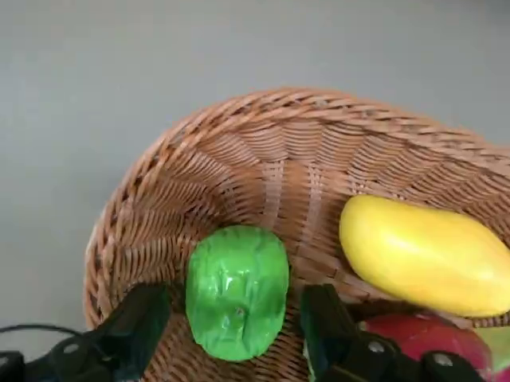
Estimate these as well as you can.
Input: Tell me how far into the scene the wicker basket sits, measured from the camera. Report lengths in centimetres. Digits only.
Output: 17.0
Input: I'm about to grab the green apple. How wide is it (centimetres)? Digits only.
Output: 5.7
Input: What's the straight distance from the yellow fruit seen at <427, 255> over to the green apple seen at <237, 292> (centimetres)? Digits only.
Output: 11.2
